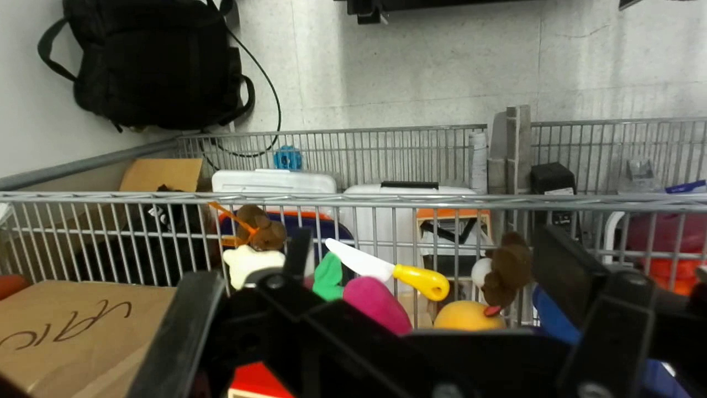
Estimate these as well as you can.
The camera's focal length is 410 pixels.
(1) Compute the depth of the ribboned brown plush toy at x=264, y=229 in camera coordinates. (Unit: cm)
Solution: ~41.0 centimetres
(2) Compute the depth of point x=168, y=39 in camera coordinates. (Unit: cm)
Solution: ~91.3 centimetres
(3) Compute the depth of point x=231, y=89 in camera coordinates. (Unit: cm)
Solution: ~113.9 centimetres
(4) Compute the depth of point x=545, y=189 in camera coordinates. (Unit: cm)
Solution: ~82.3 centimetres
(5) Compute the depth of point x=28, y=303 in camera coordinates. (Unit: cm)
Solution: ~47.5 centimetres
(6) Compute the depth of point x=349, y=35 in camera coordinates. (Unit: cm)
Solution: ~106.5 centimetres
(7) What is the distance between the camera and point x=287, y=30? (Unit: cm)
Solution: ~110.1 centimetres
